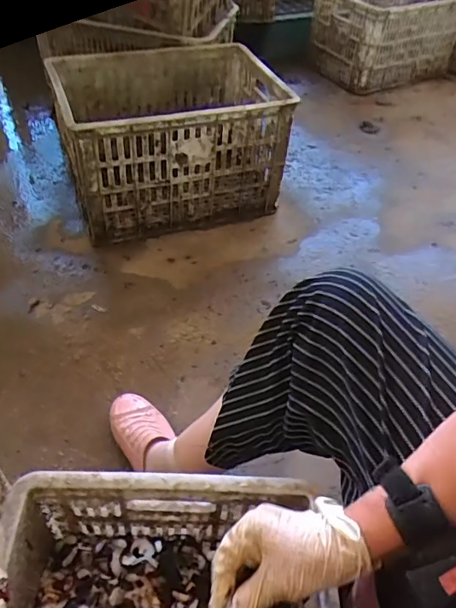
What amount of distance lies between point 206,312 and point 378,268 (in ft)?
1.45

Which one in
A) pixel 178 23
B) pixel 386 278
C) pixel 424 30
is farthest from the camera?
pixel 424 30

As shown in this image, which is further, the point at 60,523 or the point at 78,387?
the point at 78,387

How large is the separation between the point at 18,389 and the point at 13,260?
38.4 centimetres

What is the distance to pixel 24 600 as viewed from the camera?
48.2cm

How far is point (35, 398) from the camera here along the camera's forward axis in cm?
87.6

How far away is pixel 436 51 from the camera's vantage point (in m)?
1.85

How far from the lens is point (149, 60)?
1.27m

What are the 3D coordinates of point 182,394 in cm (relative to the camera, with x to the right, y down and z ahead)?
(-8.4, 16.6, 89.6)

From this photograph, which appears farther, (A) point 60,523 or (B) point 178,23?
(B) point 178,23

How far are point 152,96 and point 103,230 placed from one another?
0.46 meters

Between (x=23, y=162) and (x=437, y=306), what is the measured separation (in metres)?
1.16

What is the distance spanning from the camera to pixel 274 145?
1202 mm

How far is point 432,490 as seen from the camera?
354mm

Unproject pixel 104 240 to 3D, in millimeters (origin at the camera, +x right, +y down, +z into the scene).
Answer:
(-292, -150, 1147)

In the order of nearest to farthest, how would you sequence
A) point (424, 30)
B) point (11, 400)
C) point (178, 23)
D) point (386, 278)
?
1. point (11, 400)
2. point (386, 278)
3. point (178, 23)
4. point (424, 30)

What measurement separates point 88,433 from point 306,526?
1.798ft

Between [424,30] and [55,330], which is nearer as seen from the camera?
[55,330]

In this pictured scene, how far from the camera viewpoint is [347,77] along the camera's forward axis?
6.683ft

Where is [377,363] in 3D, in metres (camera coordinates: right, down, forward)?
(0.144, 0.057, 0.465)

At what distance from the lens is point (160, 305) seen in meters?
1.05

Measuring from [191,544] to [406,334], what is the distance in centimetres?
35.0

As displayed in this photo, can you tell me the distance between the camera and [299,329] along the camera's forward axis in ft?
1.71
